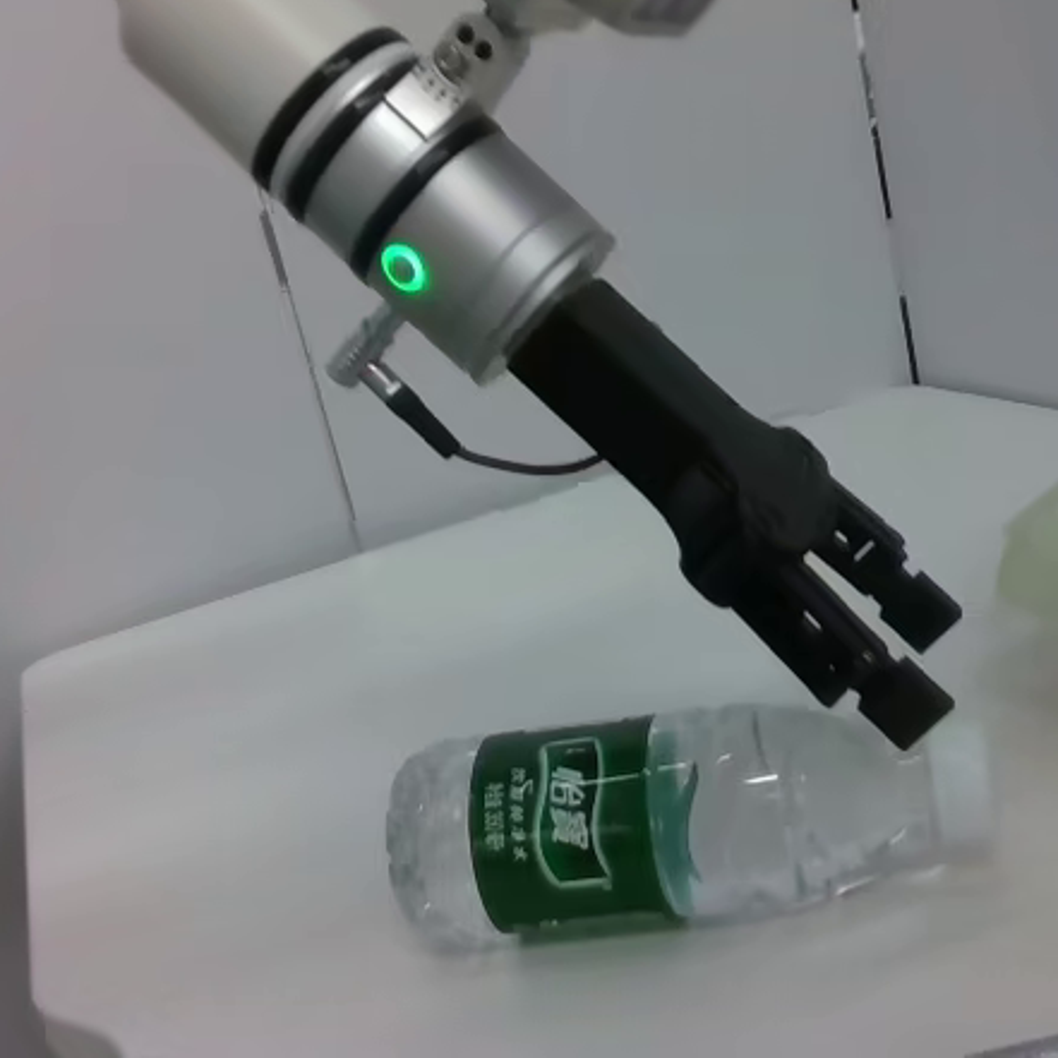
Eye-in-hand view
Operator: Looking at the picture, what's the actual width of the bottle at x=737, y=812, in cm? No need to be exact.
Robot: Approx. 6 centimetres
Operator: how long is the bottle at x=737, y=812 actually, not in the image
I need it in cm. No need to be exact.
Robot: Approx. 17 centimetres
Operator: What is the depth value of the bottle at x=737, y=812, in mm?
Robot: Approx. 409 millimetres
